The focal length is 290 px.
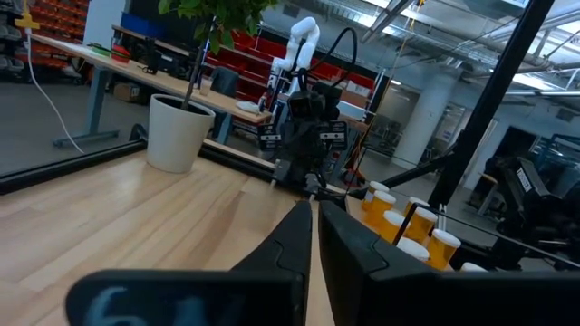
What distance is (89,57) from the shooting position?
7.543 ft

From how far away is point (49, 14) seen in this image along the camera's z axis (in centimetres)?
384.0

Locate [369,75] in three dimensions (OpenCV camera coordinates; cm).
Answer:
(137.1, -159.7, 518.4)

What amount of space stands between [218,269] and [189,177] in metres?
0.279

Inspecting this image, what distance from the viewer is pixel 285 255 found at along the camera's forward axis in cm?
6.5

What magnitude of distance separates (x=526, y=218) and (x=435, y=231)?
290 millimetres

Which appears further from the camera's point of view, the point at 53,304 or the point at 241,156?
the point at 241,156

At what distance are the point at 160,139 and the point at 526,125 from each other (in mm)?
6332

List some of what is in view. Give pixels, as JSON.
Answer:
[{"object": "orange bottles", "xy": [391, 228]}]

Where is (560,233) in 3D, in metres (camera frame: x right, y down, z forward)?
(0.559, 0.141, 0.605)

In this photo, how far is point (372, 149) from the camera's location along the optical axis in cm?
538.6

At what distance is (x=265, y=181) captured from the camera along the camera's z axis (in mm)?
778

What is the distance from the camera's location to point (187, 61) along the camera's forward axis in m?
2.694

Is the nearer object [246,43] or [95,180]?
[95,180]

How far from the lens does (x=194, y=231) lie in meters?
0.454

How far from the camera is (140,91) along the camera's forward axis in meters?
4.612

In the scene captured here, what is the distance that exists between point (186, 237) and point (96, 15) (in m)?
5.490

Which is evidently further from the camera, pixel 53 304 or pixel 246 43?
pixel 246 43
